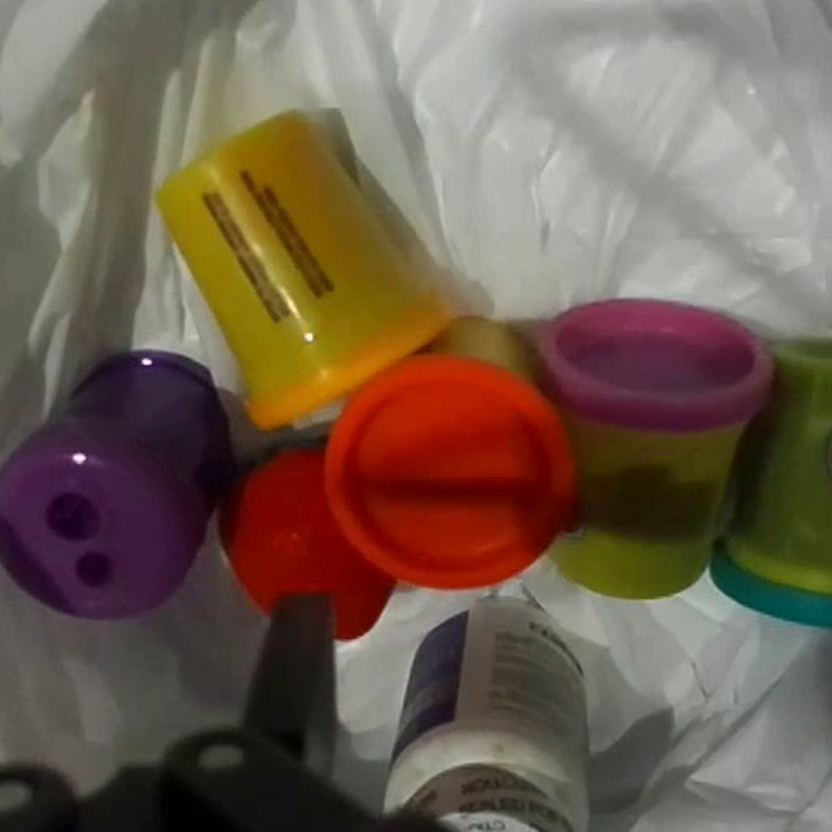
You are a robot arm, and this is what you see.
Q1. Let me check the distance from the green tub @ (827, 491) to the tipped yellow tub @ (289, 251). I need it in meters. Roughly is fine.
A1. 0.12

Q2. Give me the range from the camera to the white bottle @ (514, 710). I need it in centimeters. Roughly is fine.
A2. 27

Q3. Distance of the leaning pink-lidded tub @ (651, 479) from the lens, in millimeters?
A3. 254

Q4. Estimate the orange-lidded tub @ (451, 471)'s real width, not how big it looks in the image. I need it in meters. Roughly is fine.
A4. 0.05

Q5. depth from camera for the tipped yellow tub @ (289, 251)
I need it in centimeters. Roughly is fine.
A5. 25

